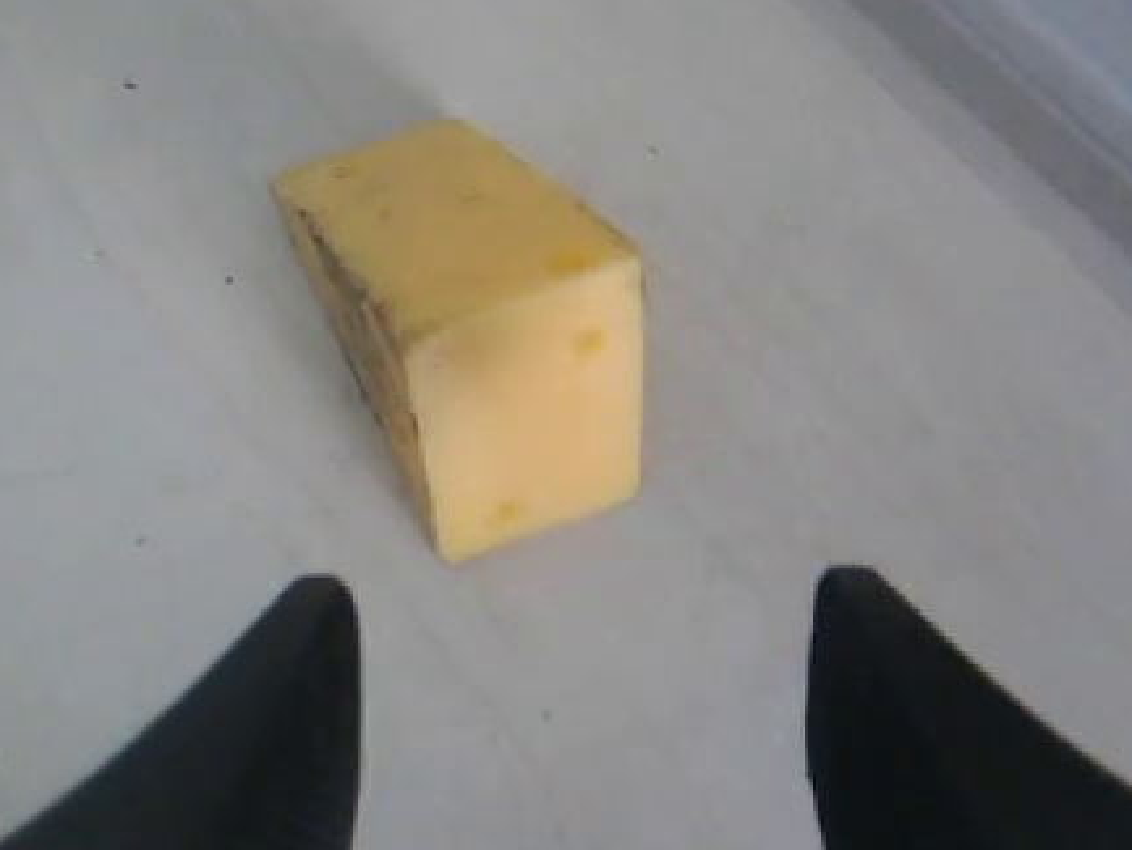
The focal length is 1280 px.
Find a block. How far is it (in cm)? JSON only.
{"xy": [482, 299], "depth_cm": 15.4}
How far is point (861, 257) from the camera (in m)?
0.216
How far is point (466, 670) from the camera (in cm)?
18.1
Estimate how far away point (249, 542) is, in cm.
18.4
